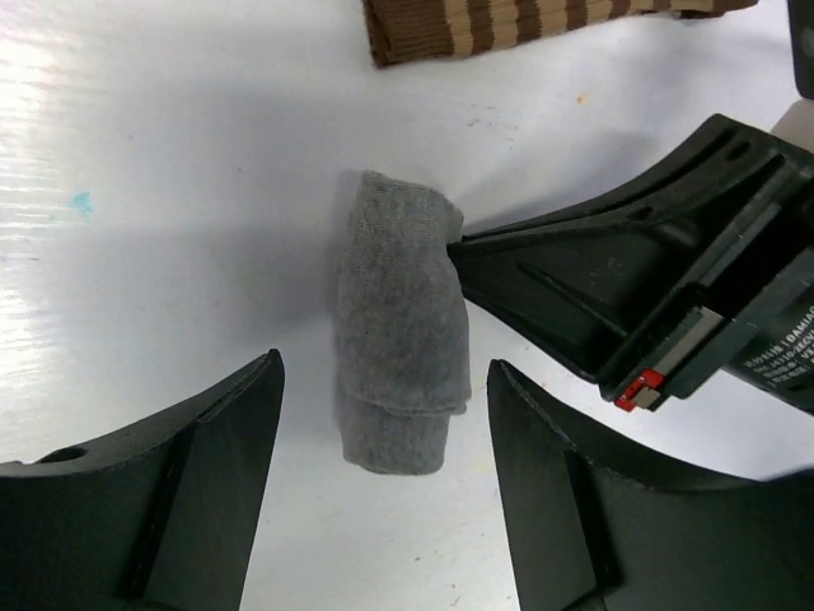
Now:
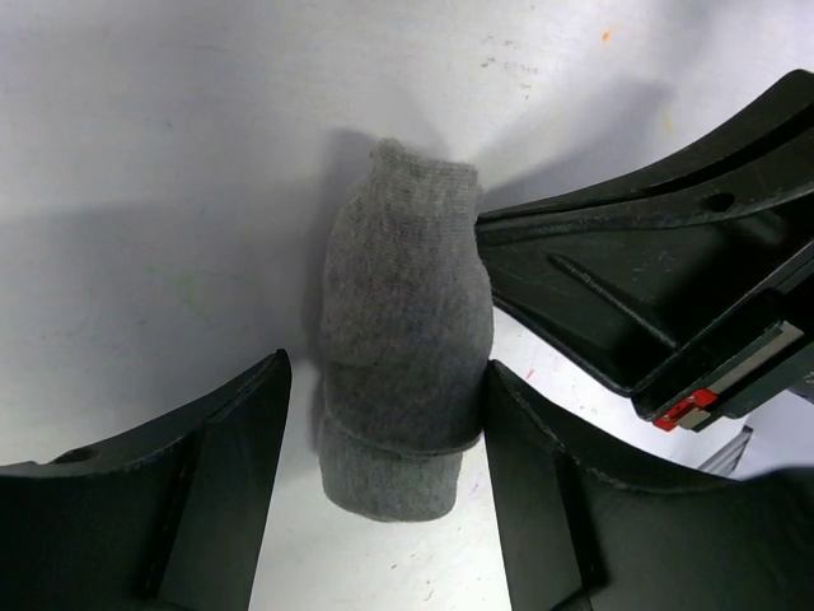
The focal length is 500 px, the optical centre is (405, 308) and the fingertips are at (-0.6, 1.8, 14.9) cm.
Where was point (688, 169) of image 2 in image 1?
[629, 194]
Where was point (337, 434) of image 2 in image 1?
[348, 398]
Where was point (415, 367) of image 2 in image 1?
[393, 335]
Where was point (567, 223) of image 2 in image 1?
[528, 236]
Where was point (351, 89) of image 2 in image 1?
[361, 143]
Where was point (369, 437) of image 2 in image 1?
[365, 395]
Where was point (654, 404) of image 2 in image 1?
[612, 386]
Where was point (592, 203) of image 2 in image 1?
[549, 222]
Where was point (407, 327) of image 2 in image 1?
[384, 302]
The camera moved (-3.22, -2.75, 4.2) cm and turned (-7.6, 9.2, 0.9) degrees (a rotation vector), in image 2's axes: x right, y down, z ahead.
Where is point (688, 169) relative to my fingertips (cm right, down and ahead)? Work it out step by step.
Match in image 1: (629, 194)
Lens distortion: small
Corrected for the turn = (629, 194) rotated by (7.6, -9.2, -0.9) degrees = (543, 127)
Shift in x = 543 − 688 = -145 px
Pixels from centre = 543 − 405 = 138 px
Depth = (focal length × move right − pixels from centre × move ahead) / shift = (500 × (-3.22) − 138 × 4.2) / (-145) = (-1610 − 579.6) / (-145) = -2189.6 / (-145) = 15.1 cm
Right of the camera ≈ 8.7 cm
Down from the camera ≈ -4.2 cm
From the fingertips = (right, down, depth) − fingertips = (8.7, -4.2, 15.1) − (-0.6, 1.8, 14.9) = (9.3, -6.0, 0.2) cm
Is that point where the fingertips would close? no
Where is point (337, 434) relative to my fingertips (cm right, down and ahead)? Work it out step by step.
Match in image 1: (348, 398)
Lens distortion: small
Corrected for the turn = (348, 398) rotated by (7.6, -9.2, -0.9) degrees = (267, 334)
Shift in y = 334 − 434 = -100 px
Pixels from centre = 334 − 308 = 26 px
Depth = (focal length × move down − pixels from centre × move ahead) / shift = (500 × (-2.75) − 26 × 4.2) / (-100) = (-1375 − 109.2) / (-100) = -1484.2 / (-100) = 14.8 cm
Right of the camera = (x − centre x) × depth / focal length = (337 − 405) × 14.8 / 500 = -2.0 cm
Down from the camera = (y − centre y) × depth / focal length = (434 − 308) × 14.8 / 500 = 3.7 cm
From the fingertips = (right, down, depth) − fingertips = (-2.0, 3.7, 14.8) − (-0.6, 1.8, 14.9) = (-1.4, 1.9, -0.1) cm
Is that point where the fingertips would close? maybe
